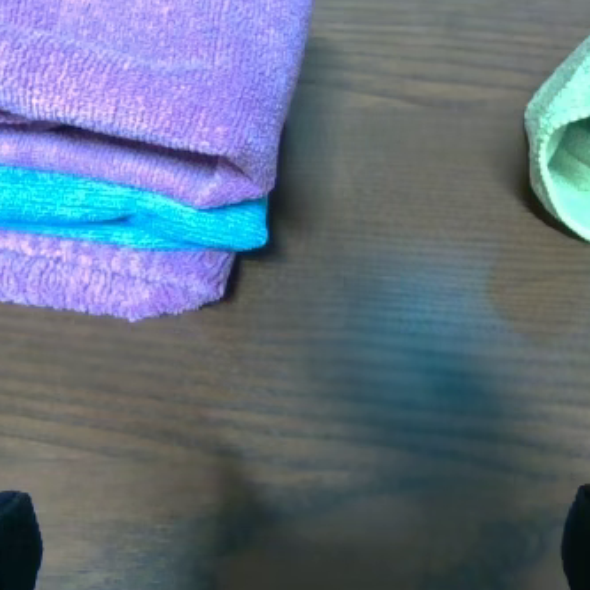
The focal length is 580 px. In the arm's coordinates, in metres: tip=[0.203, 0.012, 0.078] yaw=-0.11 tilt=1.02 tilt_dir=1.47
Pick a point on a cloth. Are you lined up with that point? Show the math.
Cloth: at (142, 78)
Spot straight below the gripper: (290, 588)
Error right in the picture ~ -0.043 m
Error up in the picture ~ 0.122 m
Picture right, in the arm's axes = (cos(yaw), sin(yaw)) = (cos(-0.11), sin(-0.11)) = (0.994, -0.110)
Picture up, in the arm's axes = (-sin(yaw), cos(yaw)) = (0.110, 0.994)
Move = error right * picture right + error up * picture up = -0.043 * (0.994, -0.110) + 0.122 * (0.110, 0.994) = (-0.029, 0.126) m
Goal = tip + move = (0.203, 0.012) + (-0.029, 0.126) = (0.174, 0.138) m
Distance to move = sqrt((-0.029)**2 + 0.126**2) = 0.129 m
Lined up (within 0.02 m)? 0.129 >= 0.02, so no
